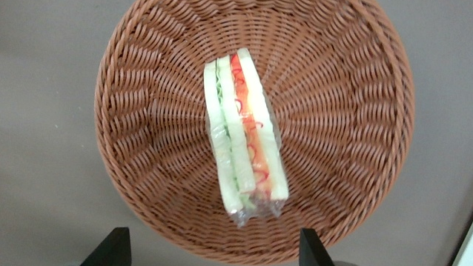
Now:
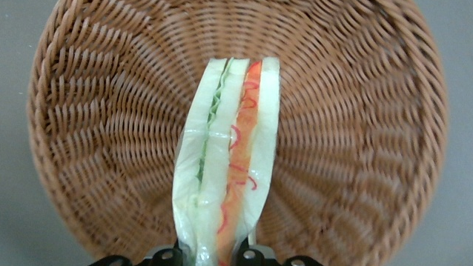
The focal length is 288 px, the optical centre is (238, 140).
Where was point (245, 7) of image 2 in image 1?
[227, 20]
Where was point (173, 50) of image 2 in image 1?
[186, 70]
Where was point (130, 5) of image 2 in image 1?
[147, 49]
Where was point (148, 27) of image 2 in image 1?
[162, 60]
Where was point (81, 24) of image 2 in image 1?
[119, 74]
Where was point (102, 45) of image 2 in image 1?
[135, 85]
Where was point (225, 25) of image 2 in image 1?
[217, 39]
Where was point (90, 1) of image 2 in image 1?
[121, 55]
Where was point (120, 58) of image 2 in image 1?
[149, 90]
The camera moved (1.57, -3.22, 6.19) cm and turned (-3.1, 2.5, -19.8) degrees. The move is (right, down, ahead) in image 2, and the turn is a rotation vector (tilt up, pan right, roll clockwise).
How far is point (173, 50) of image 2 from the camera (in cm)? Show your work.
Match in image 1: (186, 70)
Lens distortion: small
With the camera's turn undone = (186, 70) rotated by (3.1, -2.5, 19.8) degrees = (202, 37)
Disparity in x = 202 - 173 = 29 px
Pixels from centre = 202 - 238 = -36 px
Depth = (focal length × move right - pixels from centre × move ahead) / disparity = (288 × 1.57 - (-36) × 6.19) / 29 = (452.16 - (-222.84)) / 29 = 675 / 29 = 23.3 cm
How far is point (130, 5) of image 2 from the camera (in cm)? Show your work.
Match in image 1: (147, 49)
Lens distortion: small
With the camera's turn undone = (147, 49) rotated by (3.1, -2.5, 19.8) degrees = (172, 2)
Disparity in x = 172 - 130 = 42 px
Pixels from centre = 172 - 238 = -66 px
Depth = (focal length × move right - pixels from centre × move ahead) / disparity = (288 × 1.57 - (-66) × 6.19) / 42 = (452.16 - (-408.54)) / 42 = 860.7 / 42 = 20.5 cm
